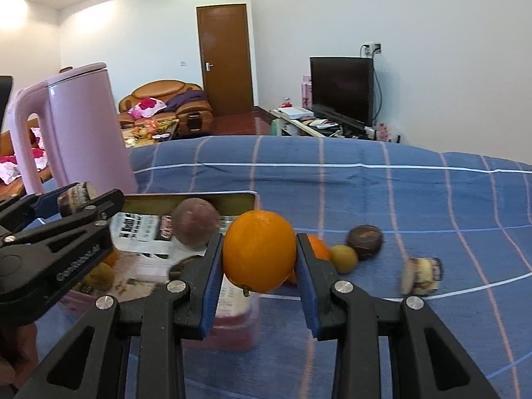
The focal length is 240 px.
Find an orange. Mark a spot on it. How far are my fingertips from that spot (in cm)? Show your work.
Where the fingertips would meet: at (258, 244), depth: about 12.9 cm
Orange: at (259, 243), depth: about 9.9 cm
Ahead = object depth - fingertip depth = 9.9 - 12.9 = -3.0 cm
Right of the fingertips: about 0.0 cm
Down from the fingertips: about -0.9 cm
Distance = sqrt(ahead^2 + right^2 + down^2) = sqrt((-3.0)^2 + 0.0^2 + (-0.9)^2) = 3.1 cm
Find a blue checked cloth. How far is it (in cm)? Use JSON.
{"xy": [418, 200], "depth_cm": 25.7}
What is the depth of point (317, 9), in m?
1.815
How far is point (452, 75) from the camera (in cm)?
83.8
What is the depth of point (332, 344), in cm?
13.8
